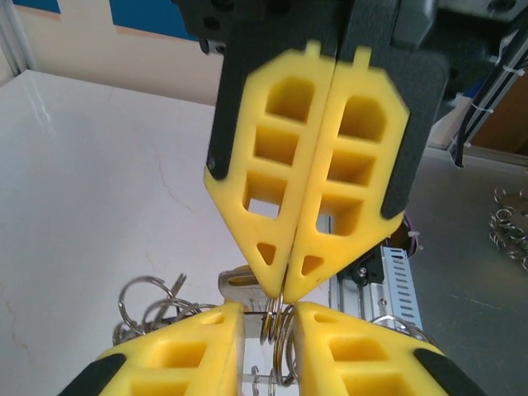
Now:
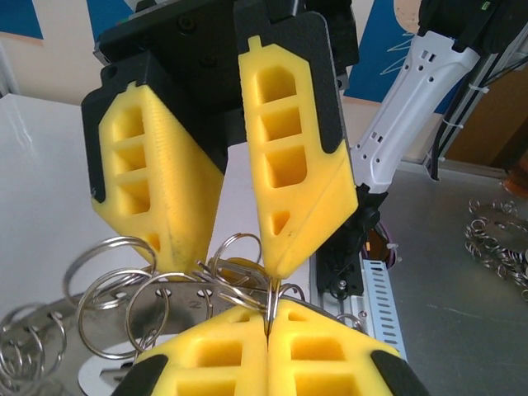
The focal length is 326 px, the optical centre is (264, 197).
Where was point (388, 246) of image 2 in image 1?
[410, 234]
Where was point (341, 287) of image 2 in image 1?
[362, 274]
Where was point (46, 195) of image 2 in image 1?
[66, 173]
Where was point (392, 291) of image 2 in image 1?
[412, 279]
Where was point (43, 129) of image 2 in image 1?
[61, 107]
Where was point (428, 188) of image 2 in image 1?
[452, 175]
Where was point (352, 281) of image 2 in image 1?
[373, 269]
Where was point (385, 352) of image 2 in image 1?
on the gripper
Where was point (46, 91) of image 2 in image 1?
[63, 68]
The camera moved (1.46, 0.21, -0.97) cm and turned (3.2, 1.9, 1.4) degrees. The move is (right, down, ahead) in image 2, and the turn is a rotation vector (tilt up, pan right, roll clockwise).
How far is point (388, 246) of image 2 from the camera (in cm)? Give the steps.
Same point in image 1: (410, 234)
Lens distortion: small
With the camera's turn undone = (410, 234) rotated by (-3.2, -1.9, -1.4) degrees = (399, 248)
Shift in x = 399 - 388 = 11 px
Pixels from centre = 399 - 264 = 135 px
Depth = (focal length * move right - pixels from centre * move ahead) / shift = (326 * 1.46 - 135 * (-0.97)) / 11 = (475.96 - (-130.95)) / 11 = 606.91 / 11 = 55.2 cm
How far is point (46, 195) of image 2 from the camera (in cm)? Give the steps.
Same point in image 1: (66, 173)
Lens distortion: small
With the camera's turn undone = (66, 173) rotated by (-3.2, -1.9, -1.4) degrees = (51, 196)
Shift in x = 51 - 46 = 5 px, too small to triangulate
Depth ~ 54.1 cm
